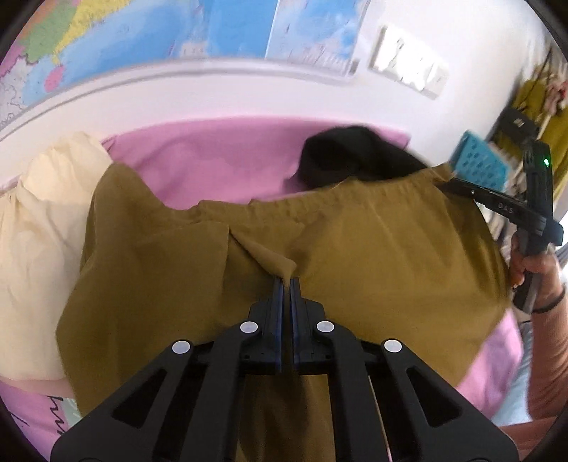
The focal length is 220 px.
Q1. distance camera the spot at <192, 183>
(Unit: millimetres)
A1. 274

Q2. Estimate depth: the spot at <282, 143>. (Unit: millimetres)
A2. 321

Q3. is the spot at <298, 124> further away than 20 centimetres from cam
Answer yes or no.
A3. Yes

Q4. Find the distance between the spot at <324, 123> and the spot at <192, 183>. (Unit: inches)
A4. 9.0

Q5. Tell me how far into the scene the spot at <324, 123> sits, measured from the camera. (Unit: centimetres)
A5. 32.9

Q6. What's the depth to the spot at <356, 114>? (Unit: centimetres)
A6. 33.9

